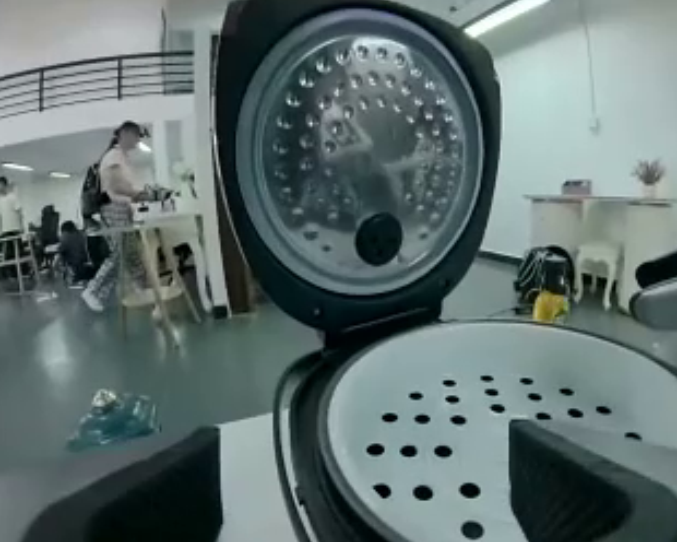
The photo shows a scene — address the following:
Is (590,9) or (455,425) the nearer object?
(455,425)

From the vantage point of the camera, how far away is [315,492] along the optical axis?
0.140 m

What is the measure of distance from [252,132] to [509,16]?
2969 millimetres

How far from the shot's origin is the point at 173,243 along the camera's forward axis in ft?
7.308

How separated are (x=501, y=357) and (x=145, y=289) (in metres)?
2.457

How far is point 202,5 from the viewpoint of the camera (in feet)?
14.561

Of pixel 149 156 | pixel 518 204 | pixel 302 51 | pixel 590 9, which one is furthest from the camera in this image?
pixel 149 156

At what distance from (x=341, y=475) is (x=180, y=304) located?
97.23 inches

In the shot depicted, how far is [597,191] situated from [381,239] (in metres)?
2.732

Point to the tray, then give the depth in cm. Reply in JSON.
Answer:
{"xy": [523, 409], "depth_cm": 21.6}

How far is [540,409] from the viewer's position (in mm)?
214

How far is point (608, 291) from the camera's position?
1749 millimetres

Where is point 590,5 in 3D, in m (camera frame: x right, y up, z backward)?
(1.905, 2.088, -1.699)

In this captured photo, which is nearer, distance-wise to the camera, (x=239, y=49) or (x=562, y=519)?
(x=562, y=519)

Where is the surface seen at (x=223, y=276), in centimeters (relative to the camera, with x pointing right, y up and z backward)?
(-79.3, -3.8, -224.3)

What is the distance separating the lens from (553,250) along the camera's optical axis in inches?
76.29

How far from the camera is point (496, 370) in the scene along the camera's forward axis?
0.265 metres

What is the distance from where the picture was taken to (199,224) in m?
2.224
